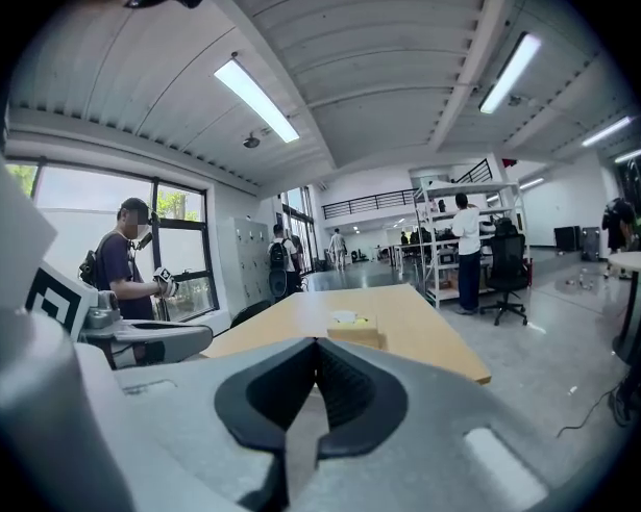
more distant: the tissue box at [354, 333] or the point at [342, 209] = point at [342, 209]
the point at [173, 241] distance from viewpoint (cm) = 169.2
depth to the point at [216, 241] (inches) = 84.6
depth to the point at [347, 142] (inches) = 83.0
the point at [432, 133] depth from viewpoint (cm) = 184.4
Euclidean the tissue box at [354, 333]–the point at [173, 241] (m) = 2.518
